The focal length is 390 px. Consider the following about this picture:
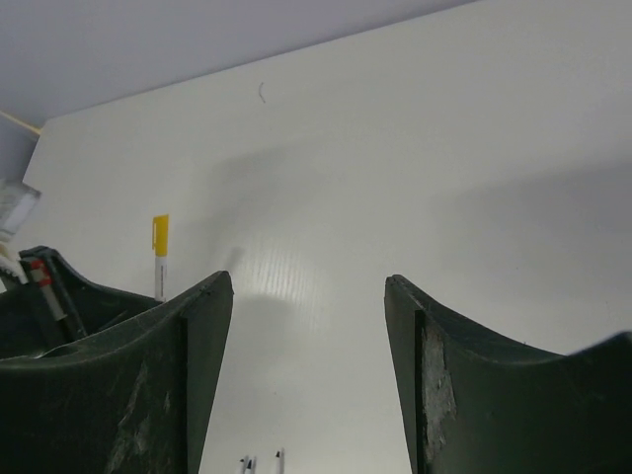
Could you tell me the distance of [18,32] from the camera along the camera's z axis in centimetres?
50.6

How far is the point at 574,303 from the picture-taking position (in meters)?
0.279

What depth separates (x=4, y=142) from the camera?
0.700 m

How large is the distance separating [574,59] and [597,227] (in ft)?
0.524

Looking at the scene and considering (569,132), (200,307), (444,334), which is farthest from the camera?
(569,132)

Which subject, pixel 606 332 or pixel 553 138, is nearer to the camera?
pixel 606 332

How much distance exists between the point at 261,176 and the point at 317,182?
7.4cm

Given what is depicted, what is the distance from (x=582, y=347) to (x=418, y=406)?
0.233 meters

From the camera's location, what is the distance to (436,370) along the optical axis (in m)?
0.083

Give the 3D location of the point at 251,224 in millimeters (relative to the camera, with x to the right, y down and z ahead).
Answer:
(-79, -10, 426)

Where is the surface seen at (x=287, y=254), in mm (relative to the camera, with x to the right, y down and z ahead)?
(-36, 20, 394)

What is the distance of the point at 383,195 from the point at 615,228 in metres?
0.185

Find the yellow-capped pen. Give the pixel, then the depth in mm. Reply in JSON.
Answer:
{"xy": [161, 241], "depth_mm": 443}

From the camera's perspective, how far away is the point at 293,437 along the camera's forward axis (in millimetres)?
329

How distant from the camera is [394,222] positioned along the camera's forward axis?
1.175ft

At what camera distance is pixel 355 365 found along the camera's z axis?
0.329m

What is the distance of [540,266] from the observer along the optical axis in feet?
0.973

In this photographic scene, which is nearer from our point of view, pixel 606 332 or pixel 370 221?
pixel 606 332
